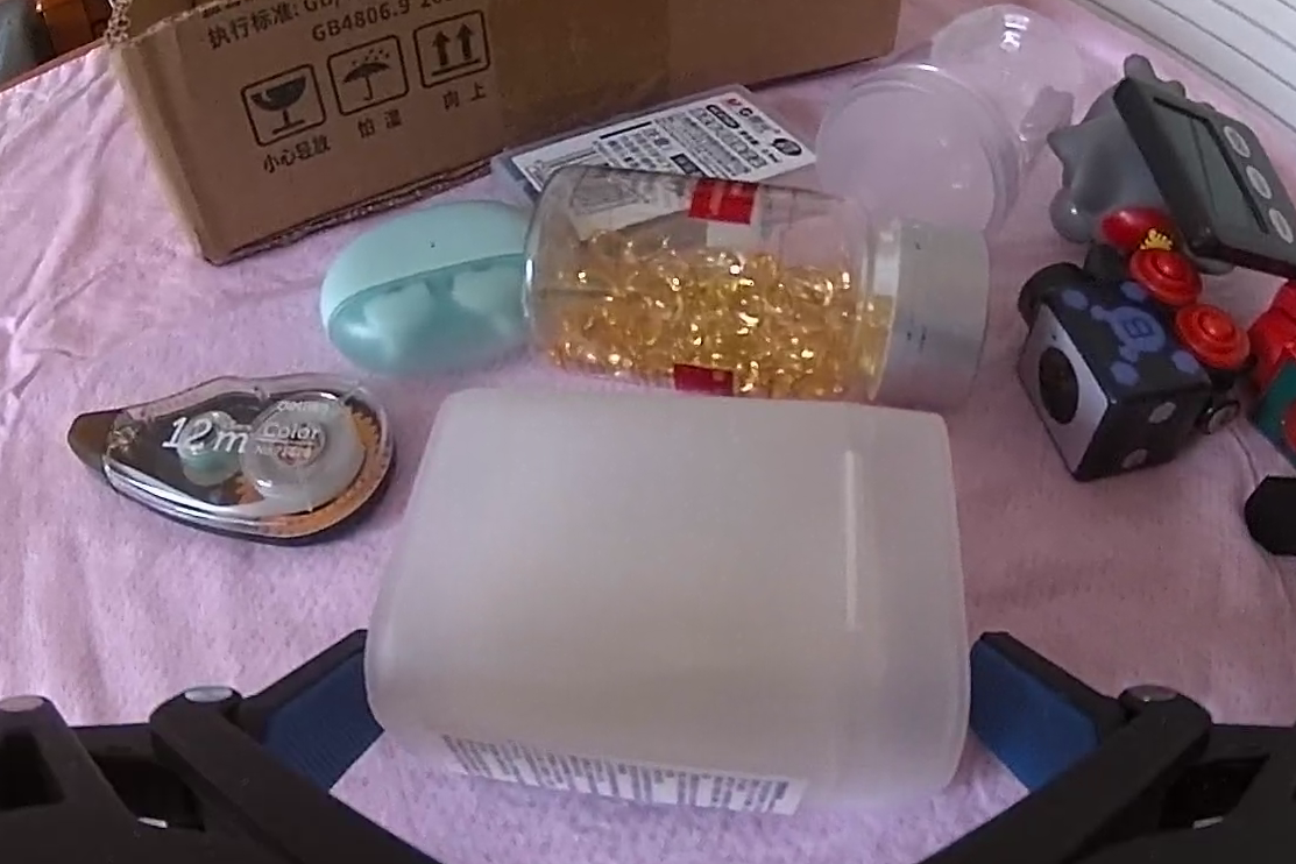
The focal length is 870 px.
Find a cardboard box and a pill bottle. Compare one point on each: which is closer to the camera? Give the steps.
Cardboard box: pixel (339, 27), depth ≈ 19.2 cm
Pill bottle: pixel (694, 284), depth ≈ 16.4 cm
Depths: 16.4 < 19.2
Closer to the camera: pill bottle
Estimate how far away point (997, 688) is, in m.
0.120
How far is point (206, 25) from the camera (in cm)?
17.2
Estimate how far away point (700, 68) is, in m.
0.259
